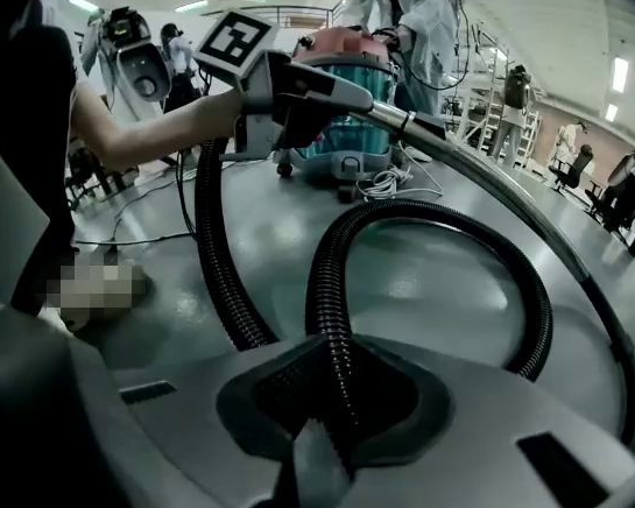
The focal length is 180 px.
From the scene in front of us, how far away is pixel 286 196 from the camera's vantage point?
0.469 m

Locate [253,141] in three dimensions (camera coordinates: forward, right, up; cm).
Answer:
(17.0, -7.3, 12.2)

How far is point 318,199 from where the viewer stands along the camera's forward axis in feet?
1.437

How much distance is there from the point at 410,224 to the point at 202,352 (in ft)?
1.351

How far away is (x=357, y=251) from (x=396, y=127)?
19.5 cm

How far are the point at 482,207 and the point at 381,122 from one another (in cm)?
46.6

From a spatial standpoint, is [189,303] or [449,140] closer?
[449,140]

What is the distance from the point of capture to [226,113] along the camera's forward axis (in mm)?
159

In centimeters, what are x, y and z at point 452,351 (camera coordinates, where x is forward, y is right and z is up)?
(15.5, 15.3, -11.5)

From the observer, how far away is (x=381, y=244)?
29.8cm

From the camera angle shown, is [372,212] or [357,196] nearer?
[372,212]

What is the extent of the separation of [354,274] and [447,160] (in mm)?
211

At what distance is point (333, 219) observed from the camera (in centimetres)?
36.3

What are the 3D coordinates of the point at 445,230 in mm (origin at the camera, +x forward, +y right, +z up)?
(311, 266, 49)

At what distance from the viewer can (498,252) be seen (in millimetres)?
245

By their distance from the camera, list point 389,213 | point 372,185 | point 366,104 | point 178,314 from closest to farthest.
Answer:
1. point 366,104
2. point 178,314
3. point 389,213
4. point 372,185

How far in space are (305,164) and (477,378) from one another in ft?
1.769

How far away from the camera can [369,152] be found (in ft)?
1.364

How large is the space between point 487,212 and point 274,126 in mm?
577

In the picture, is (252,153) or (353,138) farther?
(353,138)

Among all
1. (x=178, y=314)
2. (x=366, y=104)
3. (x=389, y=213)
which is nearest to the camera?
(x=366, y=104)

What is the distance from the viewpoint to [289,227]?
35.7 cm

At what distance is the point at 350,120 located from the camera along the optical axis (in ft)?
1.198
